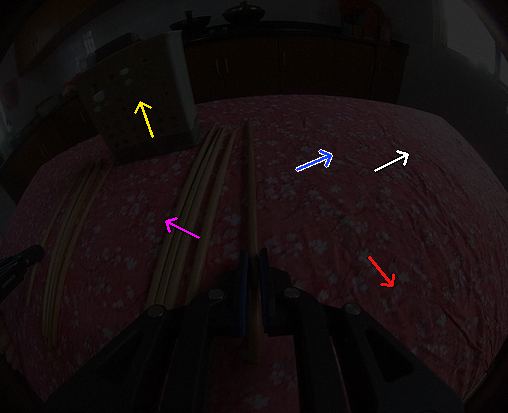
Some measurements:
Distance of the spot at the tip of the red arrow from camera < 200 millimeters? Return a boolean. true
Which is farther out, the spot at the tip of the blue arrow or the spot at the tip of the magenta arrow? the spot at the tip of the blue arrow
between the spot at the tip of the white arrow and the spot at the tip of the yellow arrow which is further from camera the spot at the tip of the white arrow
